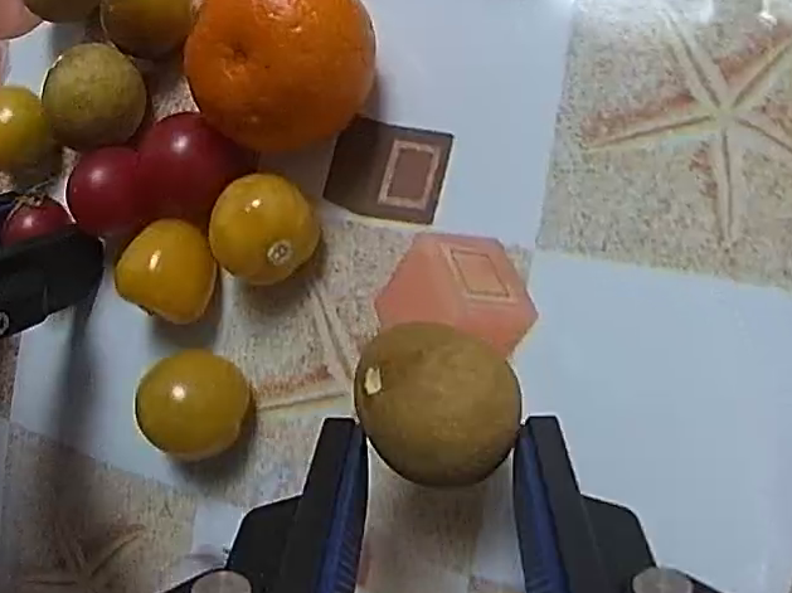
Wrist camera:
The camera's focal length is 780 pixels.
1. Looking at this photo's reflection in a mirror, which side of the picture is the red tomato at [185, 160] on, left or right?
Right
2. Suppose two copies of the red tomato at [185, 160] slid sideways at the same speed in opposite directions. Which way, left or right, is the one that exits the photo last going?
Right
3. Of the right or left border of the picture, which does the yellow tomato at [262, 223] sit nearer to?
Left
